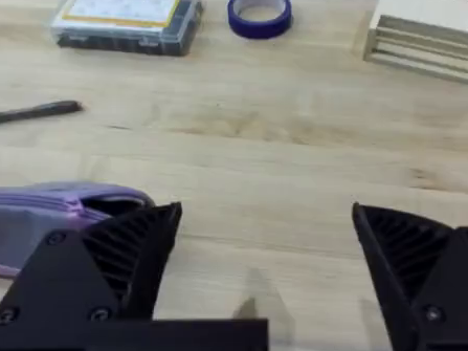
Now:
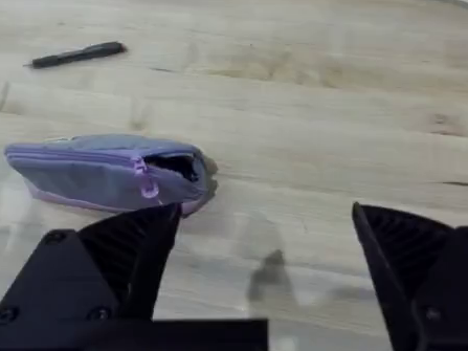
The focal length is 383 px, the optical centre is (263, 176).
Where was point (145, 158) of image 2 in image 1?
[82, 200]
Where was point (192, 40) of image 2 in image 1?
[155, 100]
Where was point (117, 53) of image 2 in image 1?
[72, 112]
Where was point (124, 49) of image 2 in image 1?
[79, 108]
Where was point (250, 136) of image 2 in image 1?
[214, 193]
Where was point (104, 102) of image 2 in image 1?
[49, 159]
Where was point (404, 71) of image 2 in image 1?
[376, 129]
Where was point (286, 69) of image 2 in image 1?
[254, 127]
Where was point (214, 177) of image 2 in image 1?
hidden
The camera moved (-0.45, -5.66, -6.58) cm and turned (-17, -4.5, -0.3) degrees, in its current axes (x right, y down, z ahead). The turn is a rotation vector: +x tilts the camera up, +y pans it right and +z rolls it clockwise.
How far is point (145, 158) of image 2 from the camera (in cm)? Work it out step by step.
Match in image 1: (82, 200)
Lens distortion: small
Corrected for the turn = (82, 200) rotated by (17, 4.5, 0.3) degrees = (114, 85)
Shift in y = 85 − 158 = -73 px
Pixels from centre = 85 − 176 = -91 px
Depth = (focal length × move down − pixels from centre × move ahead) / shift = (383 × (-5.66) − (-91) × (-6.58)) / (-73) = (-2167.78 − 598.78) / (-73) = -2766.56 / (-73) = 37.9 cm
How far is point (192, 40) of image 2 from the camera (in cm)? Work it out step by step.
Match in image 1: (155, 100)
Lens distortion: small
Corrected for the turn = (155, 100) rotated by (17, 4.5, 0.3) degrees = (178, -27)
Shift in y = -27 − 40 = -67 px
Pixels from centre = -27 − 176 = -203 px
Depth = (focal length × move down − pixels from centre × move ahead) / shift = (383 × (-5.66) − (-203) × (-6.58)) / (-67) = (-2167.78 − 1335.74) / (-67) = -3503.52 / (-67) = 52.3 cm
